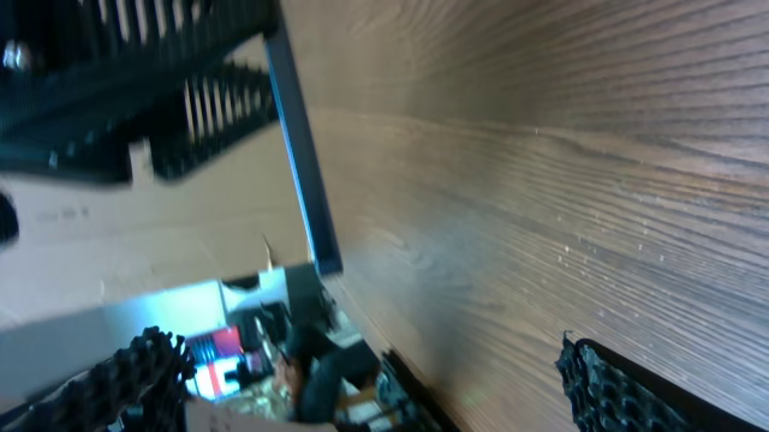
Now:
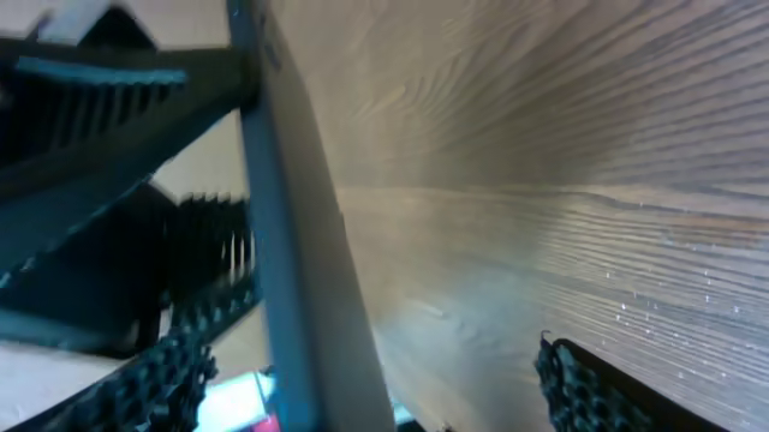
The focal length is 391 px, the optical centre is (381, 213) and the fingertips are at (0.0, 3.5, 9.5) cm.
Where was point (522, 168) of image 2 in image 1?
[501, 105]
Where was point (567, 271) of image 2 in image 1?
[524, 212]
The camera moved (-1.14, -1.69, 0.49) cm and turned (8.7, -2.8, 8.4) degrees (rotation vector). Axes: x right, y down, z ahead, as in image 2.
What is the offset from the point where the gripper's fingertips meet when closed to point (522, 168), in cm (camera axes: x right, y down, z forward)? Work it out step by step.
Match in image 1: (501, 105)
Lens distortion: small
Corrected for the turn = (501, 105) rotated by (-8.7, 2.8, -8.4) degrees = (505, 148)
Parallax in y = 148 - 168 = -20 px
Pixels from centre = 148 - 213 = -65 px
Depth = (focal length * move down - pixels from centre * move ahead) / parallax = (391 * (-1.69) - (-65) * 0.49) / (-20) = (-660.79 - (-31.85)) / (-20) = -628.94 / (-20) = 31.4 cm
Right of the camera = (x - centre x) * depth / focal length = (522 - 381) * 31.4 / 391 = 11.3 cm
Down from the camera = (y - centre y) * depth / focal length = (168 - 213) * 31.4 / 391 = -3.6 cm
From the fingertips = (right, down, depth) - fingertips = (11.3, -3.6, 31.4) - (0.0, 3.5, 9.5) = (11.3, -7.1, 21.9) cm
Between the fingers? no
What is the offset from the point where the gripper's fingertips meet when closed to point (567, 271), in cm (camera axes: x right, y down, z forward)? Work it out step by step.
Match in image 1: (524, 212)
Lens distortion: small
Corrected for the turn = (524, 212) rotated by (-8.7, 2.8, -8.4) degrees = (550, 249)
Parallax in y = 249 - 271 = -22 px
Pixels from centre = 249 - 213 = 36 px
Depth = (focal length * move down - pixels from centre * move ahead) / parallax = (391 * (-1.69) - 36 * 0.49) / (-22) = (-660.79 - 17.64) / (-22) = -678.43 / (-22) = 30.8 cm
Right of the camera: about 14.9 cm
Down from the camera: about 4.6 cm
From the fingertips = (right, down, depth) - fingertips = (14.9, 4.6, 30.8) - (0.0, 3.5, 9.5) = (14.9, 1.1, 21.3) cm
Between the fingers? no
